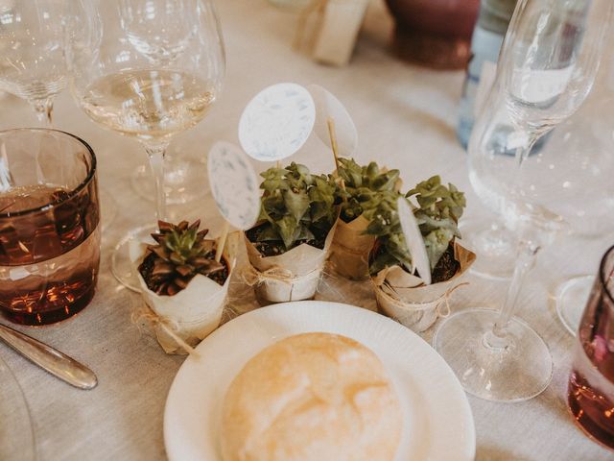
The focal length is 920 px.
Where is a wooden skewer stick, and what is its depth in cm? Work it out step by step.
Location: (335, 149)
Edges: (329, 118), (343, 201)
Size in pixels = sqrt((343 - 329)**2 + (201 - 118)**2) = 84 px
Actual size ~ 5.1 cm
Depth = focal length * actual size / size in pixels = 920 * 5.1 / 84 = 55.9 cm
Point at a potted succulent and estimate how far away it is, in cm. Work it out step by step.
Location: (439, 253)
Edges: (407, 326), (436, 176)
Size in pixels = sqrt((436 - 407)**2 + (326 - 176)**2) = 153 px
Actual size ~ 8.7 cm
Depth = focal length * actual size / size in pixels = 920 * 8.7 / 153 = 52.3 cm
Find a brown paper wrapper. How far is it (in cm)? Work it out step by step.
Location: (187, 303)
Edges: (157, 341), (239, 236)
Size in pixels = sqrt((239 - 157)**2 + (341 - 236)**2) = 133 px
Actual size ~ 7.3 cm
Depth = focal length * actual size / size in pixels = 920 * 7.3 / 133 = 50.5 cm
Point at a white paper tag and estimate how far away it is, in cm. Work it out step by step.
Location: (233, 184)
Edges: (220, 141), (247, 229)
Size in pixels = sqrt((247 - 220)**2 + (229 - 141)**2) = 92 px
Actual size ~ 4.8 cm
Depth = focal length * actual size / size in pixels = 920 * 4.8 / 92 = 48.0 cm
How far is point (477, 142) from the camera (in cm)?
62.7
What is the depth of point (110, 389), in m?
0.507
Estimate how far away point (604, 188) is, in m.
0.624
